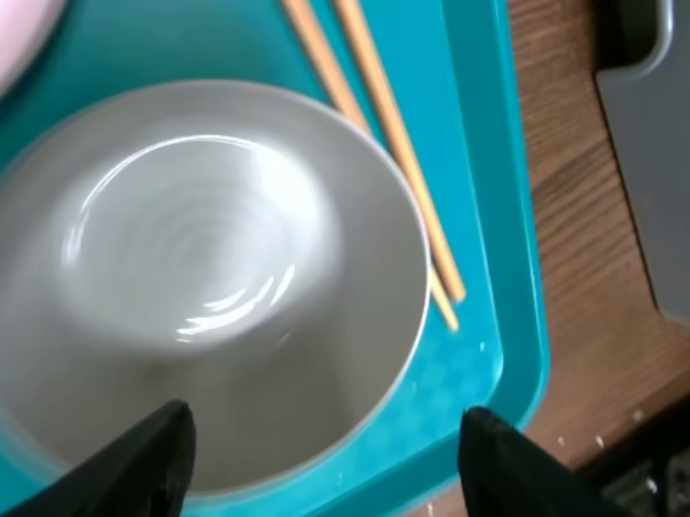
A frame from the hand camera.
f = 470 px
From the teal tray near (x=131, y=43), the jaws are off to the right as seen in the photo.
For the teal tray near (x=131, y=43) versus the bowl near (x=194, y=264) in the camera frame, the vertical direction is up.
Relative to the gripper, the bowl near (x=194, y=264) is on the left.
